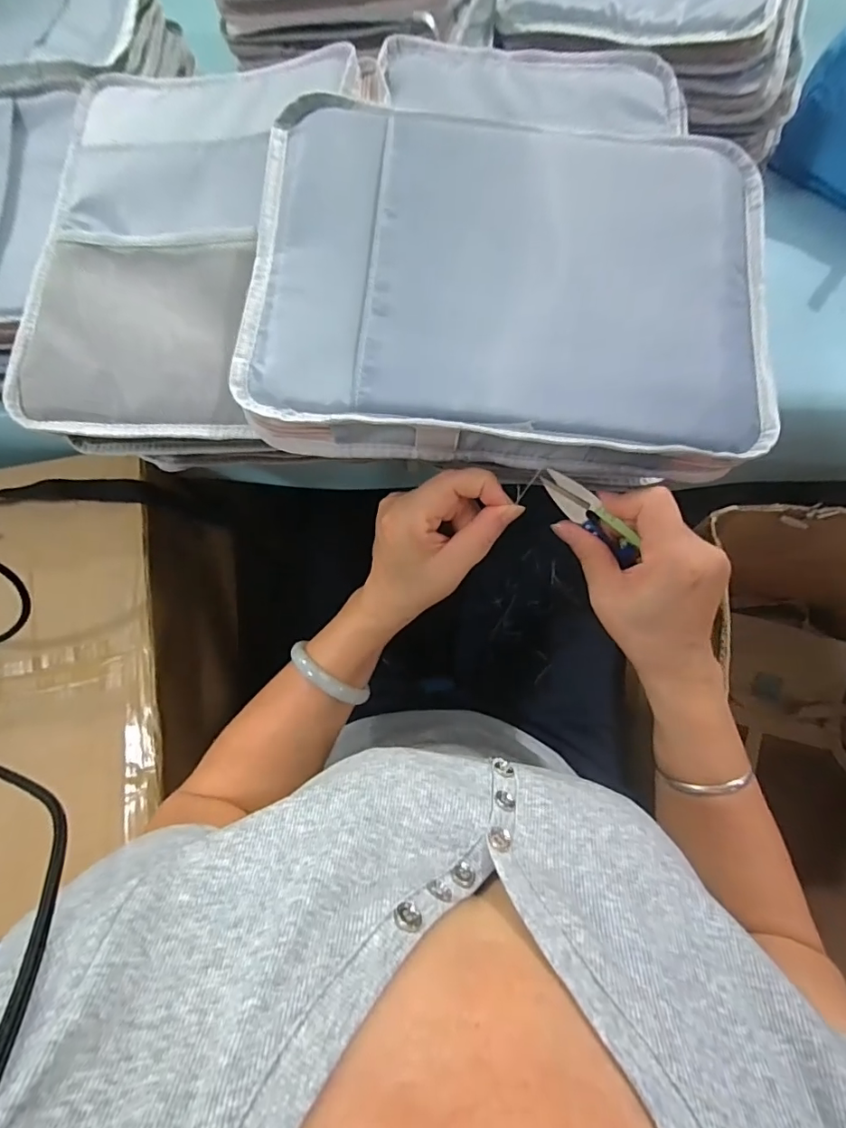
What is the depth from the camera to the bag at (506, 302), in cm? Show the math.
Edges: (253, 267), (766, 326)
Real span across the view ≈ 31.3 cm
Span in the image = √((766 - 253)² + (326 - 267)²) = 516 px
Focal length ≈ 510 px
Depth = focal length × real span / span in the image = 510 × 31.3 / 516 = 30.9 cm
